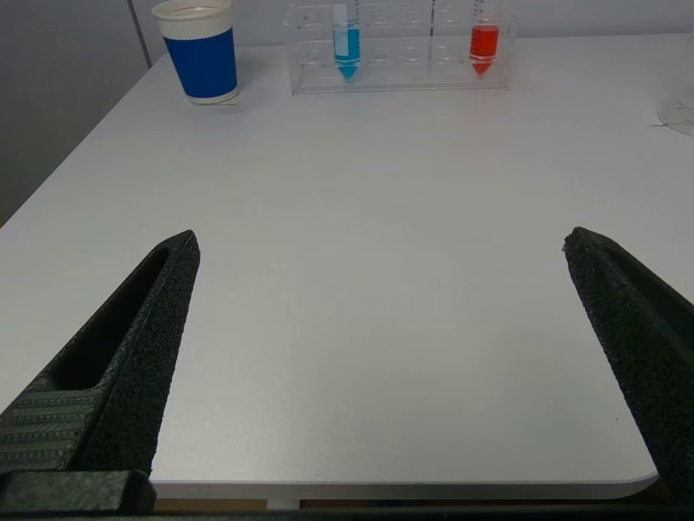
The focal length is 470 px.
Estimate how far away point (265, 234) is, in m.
0.342
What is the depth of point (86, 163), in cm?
43.1
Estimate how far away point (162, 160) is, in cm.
42.8
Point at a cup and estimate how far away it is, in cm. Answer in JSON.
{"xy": [199, 48], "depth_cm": 46.7}
